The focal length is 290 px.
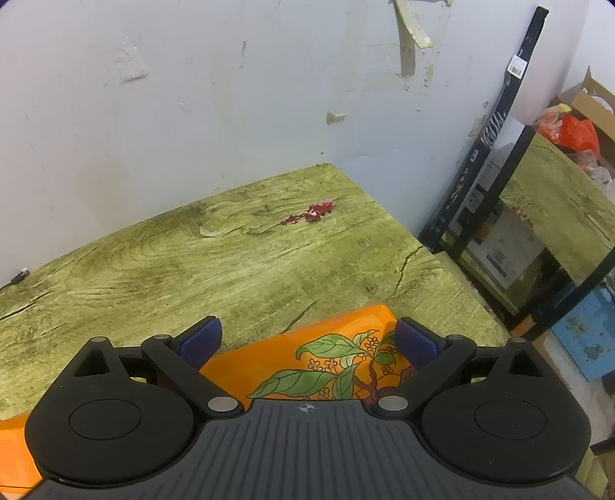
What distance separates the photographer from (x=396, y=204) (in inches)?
22.77

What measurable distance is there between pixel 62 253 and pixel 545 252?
89.6 cm

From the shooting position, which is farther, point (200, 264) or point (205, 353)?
point (200, 264)

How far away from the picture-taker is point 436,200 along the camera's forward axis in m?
0.714

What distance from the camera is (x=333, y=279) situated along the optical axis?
248 mm

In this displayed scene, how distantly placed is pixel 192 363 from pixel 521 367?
0.125 meters

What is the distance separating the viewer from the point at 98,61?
13.0cm

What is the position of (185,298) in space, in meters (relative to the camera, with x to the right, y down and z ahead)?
(-0.097, 0.035, 0.215)

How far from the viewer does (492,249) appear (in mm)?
671

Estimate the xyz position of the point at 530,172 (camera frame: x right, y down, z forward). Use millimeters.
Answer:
(488, -177, 469)

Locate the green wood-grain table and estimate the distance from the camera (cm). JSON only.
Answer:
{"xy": [238, 269], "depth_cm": 24.0}

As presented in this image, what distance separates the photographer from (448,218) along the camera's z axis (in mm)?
703

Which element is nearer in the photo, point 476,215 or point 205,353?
point 205,353

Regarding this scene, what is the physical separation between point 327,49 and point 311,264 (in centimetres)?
21.6

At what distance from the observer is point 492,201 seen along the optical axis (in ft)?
1.908

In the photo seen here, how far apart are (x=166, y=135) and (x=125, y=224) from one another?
3.95 inches

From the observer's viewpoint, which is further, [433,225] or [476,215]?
[433,225]

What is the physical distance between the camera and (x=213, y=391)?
2.64 inches
